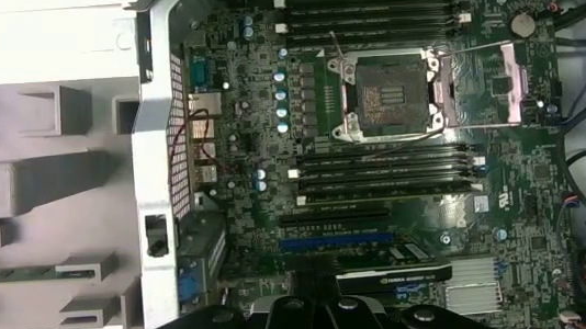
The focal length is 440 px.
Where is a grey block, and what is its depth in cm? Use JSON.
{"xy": [6, 190], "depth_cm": 22.5}
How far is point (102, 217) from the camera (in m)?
0.36
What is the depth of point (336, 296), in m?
0.12
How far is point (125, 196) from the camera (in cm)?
36.3
